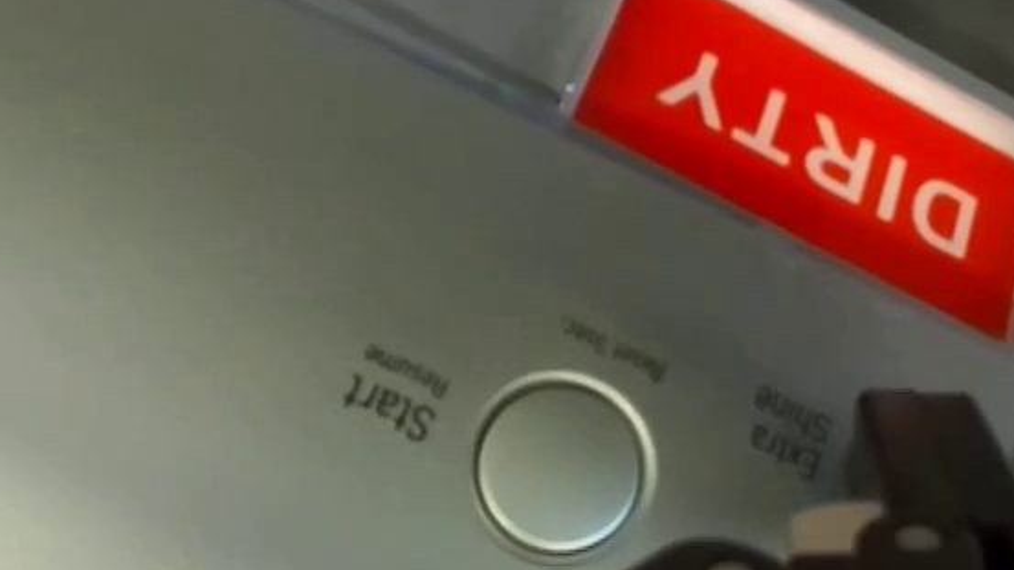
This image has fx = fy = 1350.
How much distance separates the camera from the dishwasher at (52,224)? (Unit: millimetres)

About 155 mm.

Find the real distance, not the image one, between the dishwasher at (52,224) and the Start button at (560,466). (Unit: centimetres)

About 6.5 cm.

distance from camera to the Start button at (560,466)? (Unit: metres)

0.165 m.

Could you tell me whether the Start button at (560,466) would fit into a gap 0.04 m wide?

Yes

